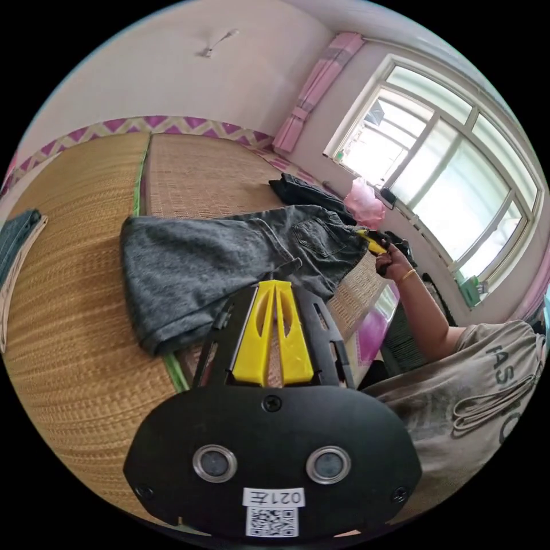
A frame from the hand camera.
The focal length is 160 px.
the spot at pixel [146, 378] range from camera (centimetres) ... 17.8
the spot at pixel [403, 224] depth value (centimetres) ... 132.4
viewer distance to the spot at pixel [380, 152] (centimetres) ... 123.6
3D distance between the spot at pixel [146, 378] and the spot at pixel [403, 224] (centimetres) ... 205.7
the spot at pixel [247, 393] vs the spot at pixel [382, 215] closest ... spot at pixel [247, 393]
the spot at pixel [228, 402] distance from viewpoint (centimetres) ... 4.7
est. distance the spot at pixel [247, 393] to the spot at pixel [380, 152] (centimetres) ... 222.8
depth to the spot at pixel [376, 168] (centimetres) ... 135.1
